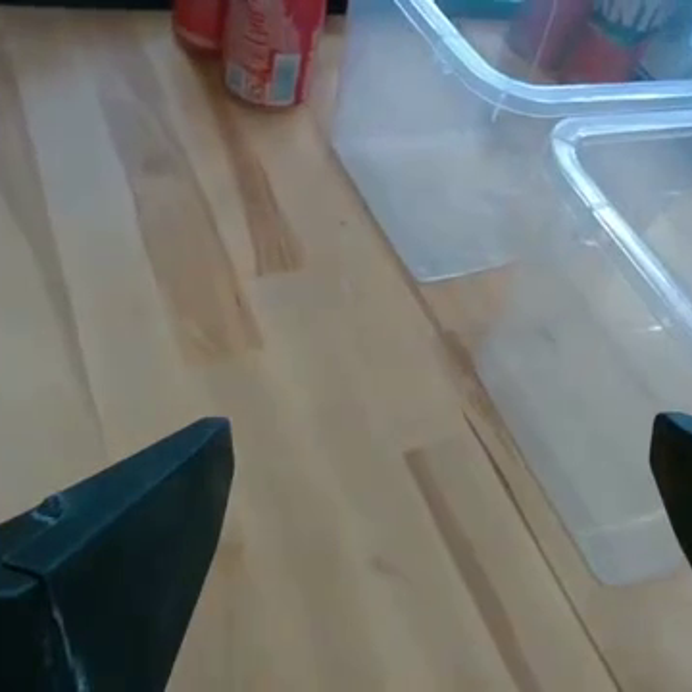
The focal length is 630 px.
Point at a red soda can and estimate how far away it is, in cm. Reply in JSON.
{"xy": [271, 35], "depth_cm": 40.8}
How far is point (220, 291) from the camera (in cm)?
34.6
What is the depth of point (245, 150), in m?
0.421
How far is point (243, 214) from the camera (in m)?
0.385
